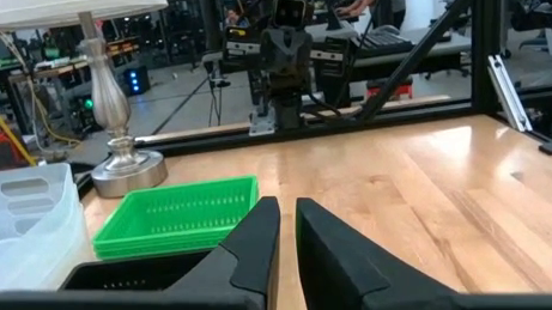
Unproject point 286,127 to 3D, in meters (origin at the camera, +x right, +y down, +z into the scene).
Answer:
(0.020, -0.055, 0.769)

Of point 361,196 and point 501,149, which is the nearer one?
point 361,196

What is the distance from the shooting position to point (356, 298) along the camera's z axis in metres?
0.062

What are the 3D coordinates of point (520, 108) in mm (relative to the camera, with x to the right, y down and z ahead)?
(391, -75, 646)

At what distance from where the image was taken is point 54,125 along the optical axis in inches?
147.75

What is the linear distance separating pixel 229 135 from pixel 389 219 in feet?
1.387

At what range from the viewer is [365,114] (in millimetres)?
754

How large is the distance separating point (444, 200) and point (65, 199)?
414 mm

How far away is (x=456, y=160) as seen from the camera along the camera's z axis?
560mm

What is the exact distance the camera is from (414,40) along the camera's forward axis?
3.708 ft

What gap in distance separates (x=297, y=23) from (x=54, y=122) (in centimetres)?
389.7

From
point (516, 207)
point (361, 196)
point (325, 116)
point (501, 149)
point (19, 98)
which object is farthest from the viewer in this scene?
point (19, 98)

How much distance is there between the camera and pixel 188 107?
12.996ft

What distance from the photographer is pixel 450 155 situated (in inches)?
23.00

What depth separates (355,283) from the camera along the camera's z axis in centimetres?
6.2

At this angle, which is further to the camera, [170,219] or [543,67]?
[543,67]

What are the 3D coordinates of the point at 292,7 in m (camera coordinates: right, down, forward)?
(0.024, -0.219, 0.576)

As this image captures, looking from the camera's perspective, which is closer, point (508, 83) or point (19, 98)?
point (508, 83)

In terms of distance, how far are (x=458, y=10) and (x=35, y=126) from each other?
13.082 feet

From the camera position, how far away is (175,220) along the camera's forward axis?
17.53 inches

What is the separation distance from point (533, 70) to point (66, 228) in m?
3.526

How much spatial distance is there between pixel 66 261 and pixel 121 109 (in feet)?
1.037

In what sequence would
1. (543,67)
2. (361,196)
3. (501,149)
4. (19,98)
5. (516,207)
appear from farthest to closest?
1. (19,98)
2. (543,67)
3. (501,149)
4. (361,196)
5. (516,207)
